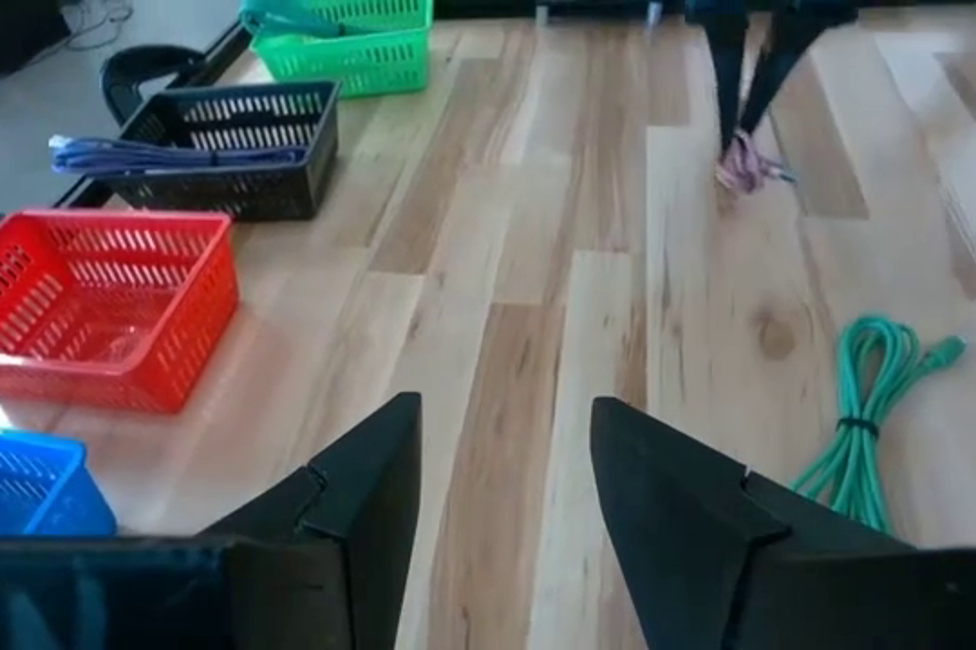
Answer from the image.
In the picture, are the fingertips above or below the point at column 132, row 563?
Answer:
above
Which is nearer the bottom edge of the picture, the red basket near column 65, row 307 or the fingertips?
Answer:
the fingertips
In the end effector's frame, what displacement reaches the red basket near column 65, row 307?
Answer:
26.4 centimeters left / 5.9 centimeters down / 26.0 centimeters forward
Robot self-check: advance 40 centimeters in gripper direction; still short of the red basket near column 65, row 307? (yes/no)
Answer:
no
